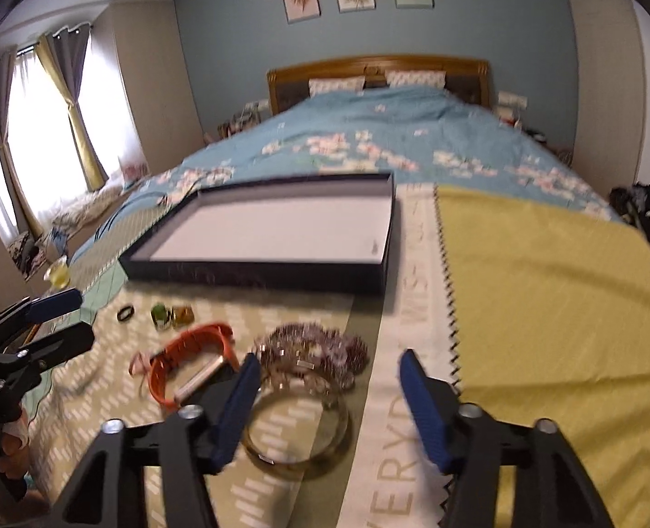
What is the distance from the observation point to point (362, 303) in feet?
0.668

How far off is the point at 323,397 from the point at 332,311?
0.068m

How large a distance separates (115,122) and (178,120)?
0.671 metres

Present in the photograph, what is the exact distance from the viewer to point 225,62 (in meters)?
2.090

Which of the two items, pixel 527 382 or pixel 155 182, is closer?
pixel 527 382

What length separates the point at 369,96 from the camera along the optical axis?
1.686 meters

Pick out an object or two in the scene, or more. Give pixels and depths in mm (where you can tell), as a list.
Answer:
- metal plate [201, 378]: 140 mm
- small dark ring [125, 313]

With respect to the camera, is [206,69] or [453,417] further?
[206,69]

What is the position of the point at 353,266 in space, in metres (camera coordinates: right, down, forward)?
(0.020, 0.002, 0.194)

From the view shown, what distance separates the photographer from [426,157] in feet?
2.518

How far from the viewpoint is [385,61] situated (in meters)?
1.723

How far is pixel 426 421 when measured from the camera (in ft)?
0.249

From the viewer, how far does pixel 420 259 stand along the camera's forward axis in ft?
0.768

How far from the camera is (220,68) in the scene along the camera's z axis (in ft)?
7.023

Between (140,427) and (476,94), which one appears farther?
(476,94)

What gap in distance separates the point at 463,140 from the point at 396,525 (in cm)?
114.4

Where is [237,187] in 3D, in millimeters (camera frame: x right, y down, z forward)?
(-129, -114, 389)

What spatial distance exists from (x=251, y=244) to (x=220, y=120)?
286.6 cm
